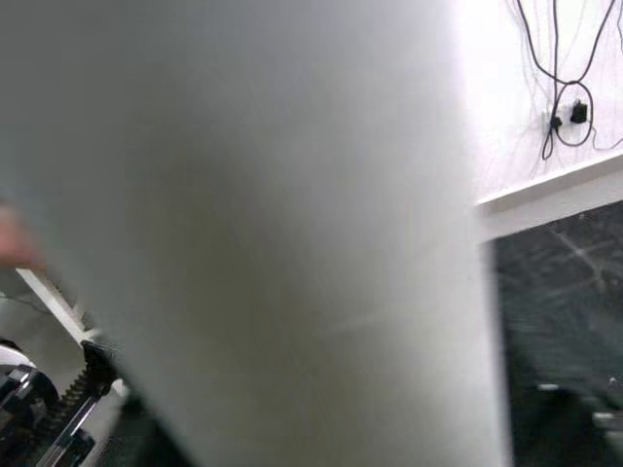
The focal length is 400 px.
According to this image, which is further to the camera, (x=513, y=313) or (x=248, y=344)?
(x=513, y=313)

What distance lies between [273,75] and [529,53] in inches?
57.34

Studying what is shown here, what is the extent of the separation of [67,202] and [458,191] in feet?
0.18

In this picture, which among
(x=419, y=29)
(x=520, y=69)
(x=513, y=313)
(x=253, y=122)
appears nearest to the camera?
(x=253, y=122)

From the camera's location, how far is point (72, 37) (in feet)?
0.12

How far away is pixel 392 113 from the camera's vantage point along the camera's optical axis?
0.05 metres

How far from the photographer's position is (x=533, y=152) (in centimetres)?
137.4

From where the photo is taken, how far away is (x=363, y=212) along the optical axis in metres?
0.05

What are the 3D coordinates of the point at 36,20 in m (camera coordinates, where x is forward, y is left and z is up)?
(0.039, 0.027, 0.020)

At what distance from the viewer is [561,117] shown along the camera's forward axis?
1328 millimetres

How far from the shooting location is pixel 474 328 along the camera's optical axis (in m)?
0.06

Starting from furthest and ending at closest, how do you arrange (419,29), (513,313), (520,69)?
(520,69) → (513,313) → (419,29)

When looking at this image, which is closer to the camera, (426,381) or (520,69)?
(426,381)

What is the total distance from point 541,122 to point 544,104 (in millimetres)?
58

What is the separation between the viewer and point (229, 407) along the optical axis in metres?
0.05

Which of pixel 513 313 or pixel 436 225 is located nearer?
pixel 436 225

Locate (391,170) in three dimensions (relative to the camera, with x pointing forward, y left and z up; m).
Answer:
(0.049, -0.010, 0.007)

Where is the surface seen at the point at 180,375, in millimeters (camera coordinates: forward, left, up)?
(54, 18, -21)

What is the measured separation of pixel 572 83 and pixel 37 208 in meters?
1.59

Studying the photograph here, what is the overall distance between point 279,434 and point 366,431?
0.01 meters

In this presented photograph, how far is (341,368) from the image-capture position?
5.2 centimetres

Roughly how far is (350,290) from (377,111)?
0.02m

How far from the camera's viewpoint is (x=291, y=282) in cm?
4.8
